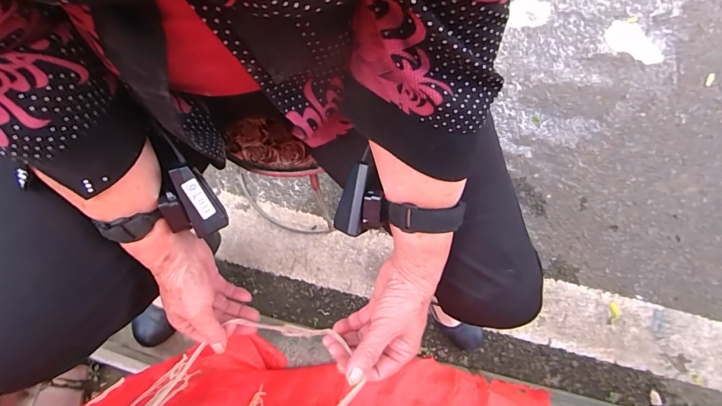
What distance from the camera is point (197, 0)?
0.697 feet

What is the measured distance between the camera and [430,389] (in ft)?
2.378

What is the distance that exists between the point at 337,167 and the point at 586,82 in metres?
0.830

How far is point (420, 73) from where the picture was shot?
0.810 ft

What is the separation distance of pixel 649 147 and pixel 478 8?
0.939m

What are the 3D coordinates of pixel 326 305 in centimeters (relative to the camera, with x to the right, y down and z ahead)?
(-7.6, 22.8, 83.3)

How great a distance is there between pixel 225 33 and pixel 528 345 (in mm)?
850

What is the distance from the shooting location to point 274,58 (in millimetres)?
253

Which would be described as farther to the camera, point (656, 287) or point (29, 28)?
point (656, 287)

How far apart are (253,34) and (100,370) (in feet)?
2.530

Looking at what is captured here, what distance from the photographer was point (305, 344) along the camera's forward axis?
74.0cm

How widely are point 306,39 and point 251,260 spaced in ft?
2.230

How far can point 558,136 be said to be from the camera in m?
0.912

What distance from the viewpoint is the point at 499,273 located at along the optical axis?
36.1 cm

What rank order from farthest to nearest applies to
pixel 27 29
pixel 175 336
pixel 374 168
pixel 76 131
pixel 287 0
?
pixel 175 336 → pixel 374 168 → pixel 76 131 → pixel 27 29 → pixel 287 0

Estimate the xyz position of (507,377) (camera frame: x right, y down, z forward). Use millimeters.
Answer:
(319, 379, 815)

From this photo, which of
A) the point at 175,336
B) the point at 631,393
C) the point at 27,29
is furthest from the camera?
the point at 631,393

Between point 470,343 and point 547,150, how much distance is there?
1.614 ft

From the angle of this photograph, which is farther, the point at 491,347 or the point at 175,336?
the point at 491,347

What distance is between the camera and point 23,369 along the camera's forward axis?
318 mm

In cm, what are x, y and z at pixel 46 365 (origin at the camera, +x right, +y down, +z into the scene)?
(-27.4, 14.2, 32.6)

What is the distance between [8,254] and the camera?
30.4 centimetres

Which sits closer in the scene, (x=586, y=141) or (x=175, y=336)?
(x=175, y=336)
